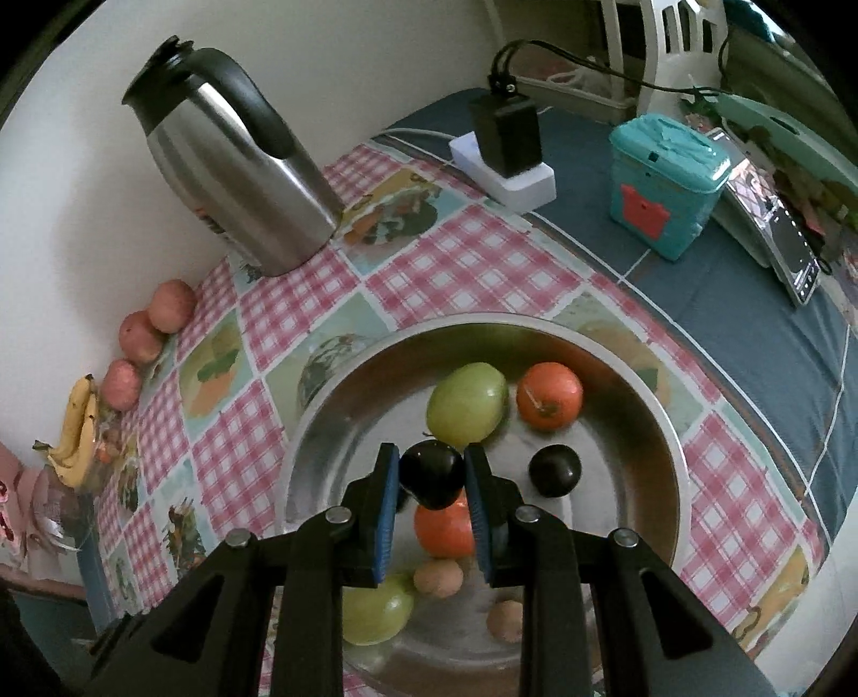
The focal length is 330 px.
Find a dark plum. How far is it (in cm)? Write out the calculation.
Location: (432, 473)
Edges: (411, 495), (456, 450)
Apparent size = √((456 − 411)² + (495 − 450)²) = 64 px
Actual size ≈ 2.3 cm
Depth = focal length × actual size / apparent size = 330 × 2.3 / 64 = 11.9 cm
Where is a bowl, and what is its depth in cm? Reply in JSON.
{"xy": [665, 424], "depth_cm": 13.1}
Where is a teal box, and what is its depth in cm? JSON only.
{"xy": [665, 183], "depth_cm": 14.1}
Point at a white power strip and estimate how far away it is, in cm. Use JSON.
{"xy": [531, 190], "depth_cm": 23.3}
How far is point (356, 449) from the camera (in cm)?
21.3
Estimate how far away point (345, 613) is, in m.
0.14
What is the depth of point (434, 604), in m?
0.16
